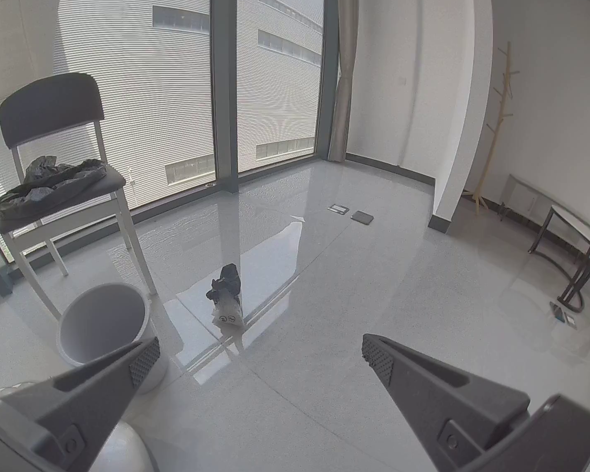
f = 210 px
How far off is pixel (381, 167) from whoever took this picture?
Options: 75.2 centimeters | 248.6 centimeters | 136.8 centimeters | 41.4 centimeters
248.6 centimeters
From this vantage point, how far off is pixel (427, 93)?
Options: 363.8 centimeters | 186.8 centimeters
186.8 centimeters
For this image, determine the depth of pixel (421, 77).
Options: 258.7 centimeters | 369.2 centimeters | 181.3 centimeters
181.3 centimeters
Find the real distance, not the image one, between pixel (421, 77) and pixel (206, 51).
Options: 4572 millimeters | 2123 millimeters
2123 millimeters
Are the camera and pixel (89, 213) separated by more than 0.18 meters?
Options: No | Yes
Yes
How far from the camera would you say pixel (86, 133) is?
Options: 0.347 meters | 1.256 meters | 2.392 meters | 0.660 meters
0.660 meters
